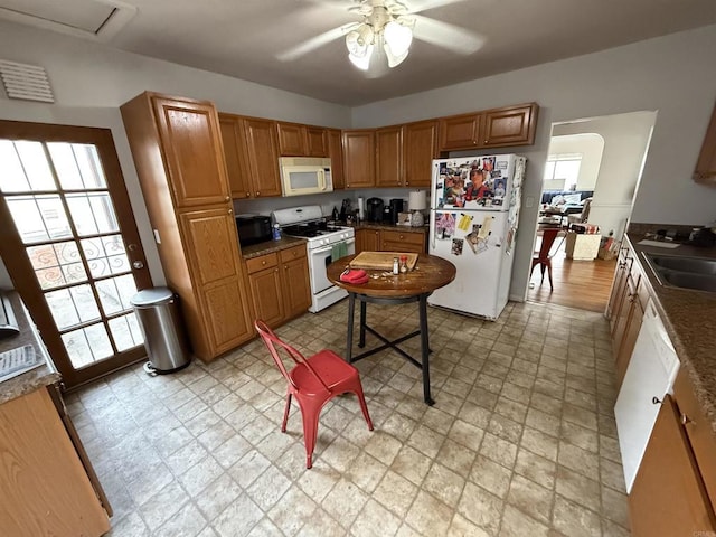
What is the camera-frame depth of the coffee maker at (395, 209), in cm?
403.1
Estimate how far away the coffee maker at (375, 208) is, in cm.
417.0
